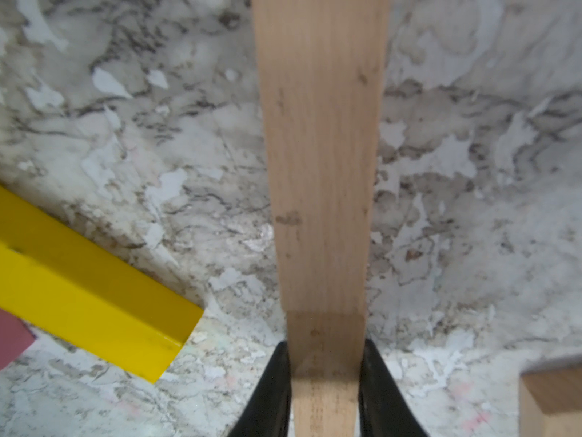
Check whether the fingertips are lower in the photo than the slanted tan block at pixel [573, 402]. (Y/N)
N.

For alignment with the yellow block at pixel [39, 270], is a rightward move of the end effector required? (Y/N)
N.

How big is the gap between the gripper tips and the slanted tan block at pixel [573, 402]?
9.1 cm.

